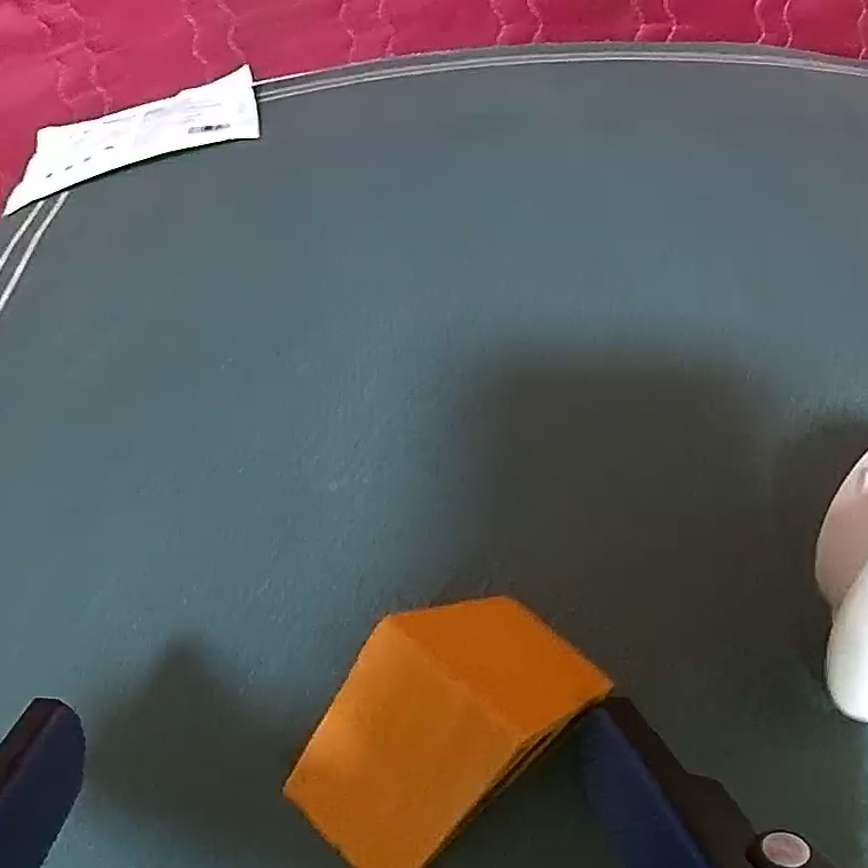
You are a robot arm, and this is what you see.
The overall length of the orange wedge block at 447,700 works out to 5.3 cm.
The distance separating the orange wedge block at 447,700 and the paper slip at 213,112 is roughly 36.6 cm.
